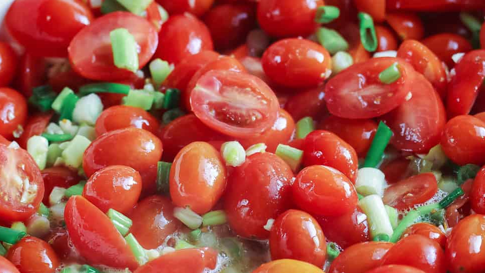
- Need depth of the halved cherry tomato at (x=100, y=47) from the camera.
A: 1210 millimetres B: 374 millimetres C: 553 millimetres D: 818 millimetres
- B
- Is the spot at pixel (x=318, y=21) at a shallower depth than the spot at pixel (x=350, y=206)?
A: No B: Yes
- A
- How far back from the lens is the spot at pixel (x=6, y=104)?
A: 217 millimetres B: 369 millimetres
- B
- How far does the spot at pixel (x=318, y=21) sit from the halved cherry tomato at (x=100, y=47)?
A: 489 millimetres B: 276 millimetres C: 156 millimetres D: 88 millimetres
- D
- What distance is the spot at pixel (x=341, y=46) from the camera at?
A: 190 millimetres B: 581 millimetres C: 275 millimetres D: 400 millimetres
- D
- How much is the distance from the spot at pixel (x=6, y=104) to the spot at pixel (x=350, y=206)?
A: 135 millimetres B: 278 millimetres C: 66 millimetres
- A
